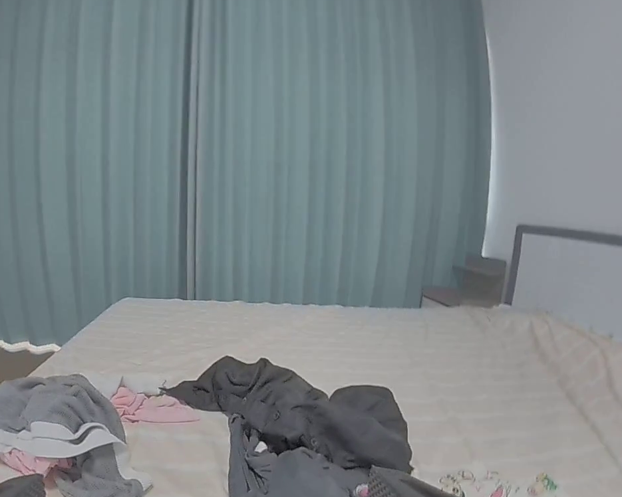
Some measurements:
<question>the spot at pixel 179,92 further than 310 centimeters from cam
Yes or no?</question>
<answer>no</answer>
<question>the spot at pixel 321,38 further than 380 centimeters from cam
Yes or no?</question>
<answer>no</answer>
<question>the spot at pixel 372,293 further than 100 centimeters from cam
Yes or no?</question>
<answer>yes</answer>
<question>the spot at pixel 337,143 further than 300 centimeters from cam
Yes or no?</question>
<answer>no</answer>
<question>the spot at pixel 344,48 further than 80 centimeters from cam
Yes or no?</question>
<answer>yes</answer>
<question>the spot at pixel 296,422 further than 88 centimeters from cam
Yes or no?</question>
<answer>no</answer>
